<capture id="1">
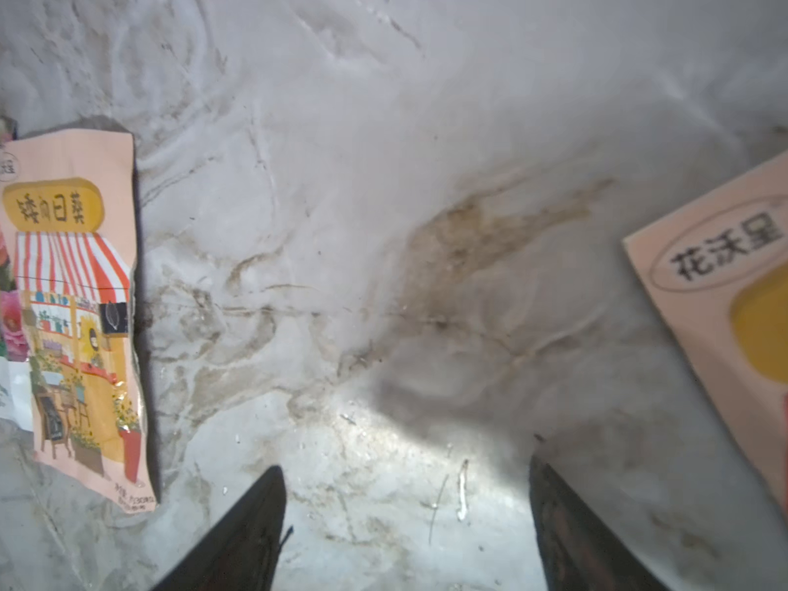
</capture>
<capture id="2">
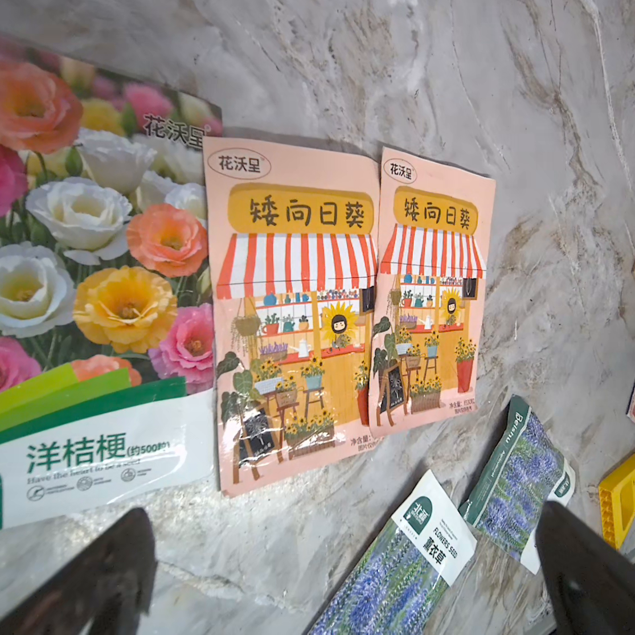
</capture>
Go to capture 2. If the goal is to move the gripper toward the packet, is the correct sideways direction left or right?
right
